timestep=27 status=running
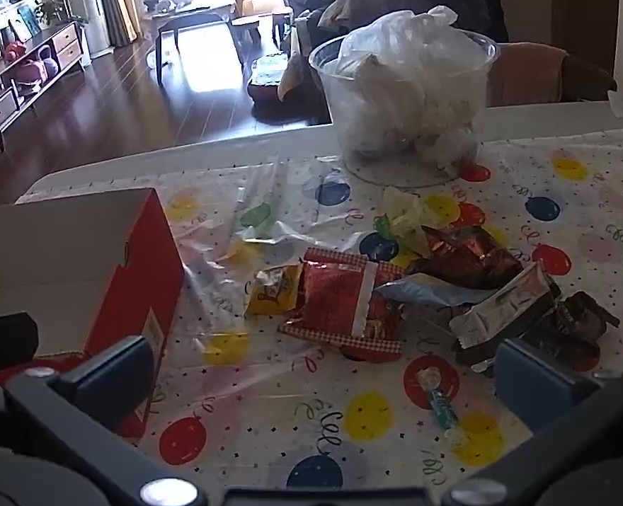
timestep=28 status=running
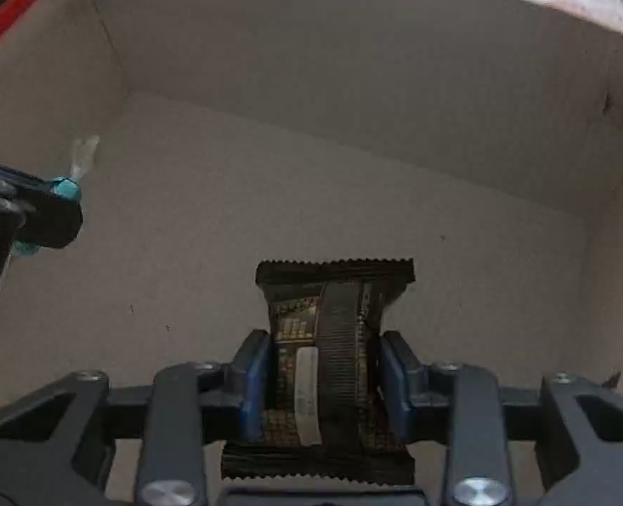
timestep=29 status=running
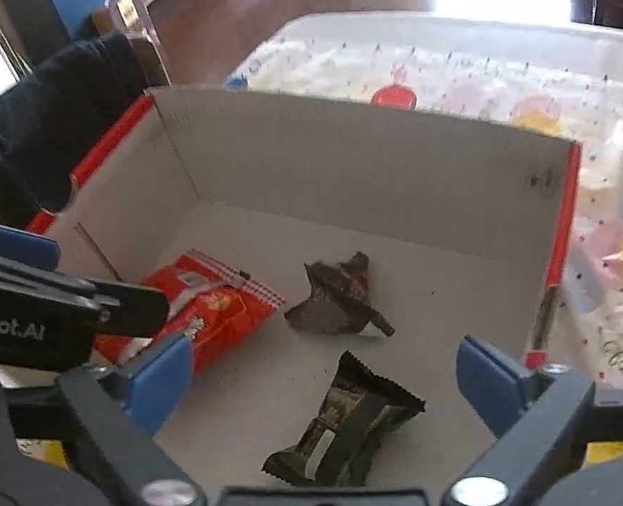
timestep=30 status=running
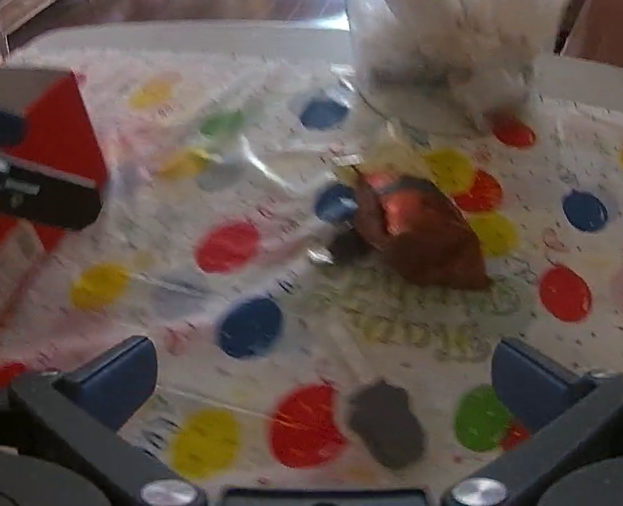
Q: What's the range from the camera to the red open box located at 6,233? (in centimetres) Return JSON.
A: {"estimate_cm": 32.4}
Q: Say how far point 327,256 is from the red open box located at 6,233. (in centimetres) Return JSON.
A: {"estimate_cm": 22.7}
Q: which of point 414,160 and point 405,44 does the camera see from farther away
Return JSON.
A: {"estimate": "point 405,44"}
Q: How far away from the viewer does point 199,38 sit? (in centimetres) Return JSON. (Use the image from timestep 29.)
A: {"estimate_cm": 226.4}
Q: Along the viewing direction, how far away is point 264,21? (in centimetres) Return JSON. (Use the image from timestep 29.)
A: {"estimate_cm": 224.7}
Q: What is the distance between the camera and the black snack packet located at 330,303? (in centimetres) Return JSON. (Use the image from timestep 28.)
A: {"estimate_cm": 13.9}
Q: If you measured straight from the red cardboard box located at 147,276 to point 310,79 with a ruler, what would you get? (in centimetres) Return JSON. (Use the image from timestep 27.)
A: {"estimate_cm": 185.2}
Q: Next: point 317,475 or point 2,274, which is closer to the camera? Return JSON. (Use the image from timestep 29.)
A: {"estimate": "point 2,274"}
